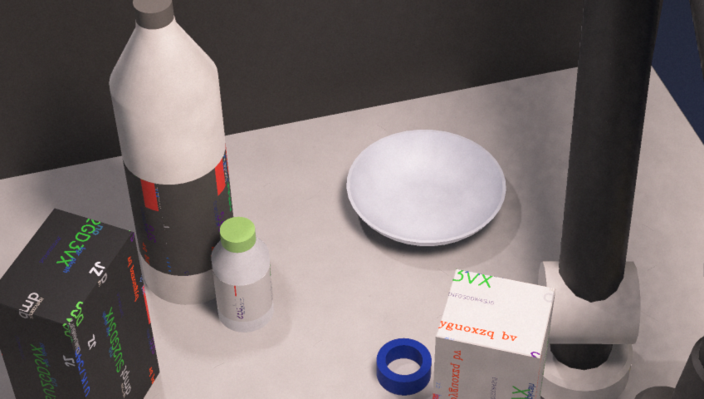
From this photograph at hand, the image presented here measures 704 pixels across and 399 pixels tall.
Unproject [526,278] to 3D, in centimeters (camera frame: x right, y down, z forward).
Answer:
(16.1, 7.3, 127.4)

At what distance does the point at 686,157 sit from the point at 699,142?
27 millimetres

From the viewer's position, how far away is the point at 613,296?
1.103m

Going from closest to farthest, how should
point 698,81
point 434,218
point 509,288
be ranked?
point 509,288, point 434,218, point 698,81

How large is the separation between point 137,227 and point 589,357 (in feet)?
1.331

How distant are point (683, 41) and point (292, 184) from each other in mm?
1317

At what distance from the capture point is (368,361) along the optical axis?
1211mm

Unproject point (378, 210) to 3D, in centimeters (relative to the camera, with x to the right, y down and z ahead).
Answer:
(2.6, 1.1, 132.8)

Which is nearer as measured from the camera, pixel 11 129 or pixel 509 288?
pixel 509 288

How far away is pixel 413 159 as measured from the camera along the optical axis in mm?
1368

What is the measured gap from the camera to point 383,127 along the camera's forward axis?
141.9 cm

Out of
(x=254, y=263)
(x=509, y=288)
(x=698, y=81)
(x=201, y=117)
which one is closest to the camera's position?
(x=509, y=288)

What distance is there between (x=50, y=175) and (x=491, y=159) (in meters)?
0.437

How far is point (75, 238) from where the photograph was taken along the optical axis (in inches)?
42.18

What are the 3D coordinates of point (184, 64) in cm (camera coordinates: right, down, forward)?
(-13.1, -10.6, 108.8)

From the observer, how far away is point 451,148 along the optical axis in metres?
1.364

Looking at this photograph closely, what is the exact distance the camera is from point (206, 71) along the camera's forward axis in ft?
3.632

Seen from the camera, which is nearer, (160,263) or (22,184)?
(160,263)

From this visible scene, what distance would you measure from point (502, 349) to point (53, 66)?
555mm

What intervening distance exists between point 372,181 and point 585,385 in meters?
0.315

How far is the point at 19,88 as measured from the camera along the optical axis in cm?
130.2

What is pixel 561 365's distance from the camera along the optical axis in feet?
3.810

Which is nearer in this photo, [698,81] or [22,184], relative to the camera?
[22,184]
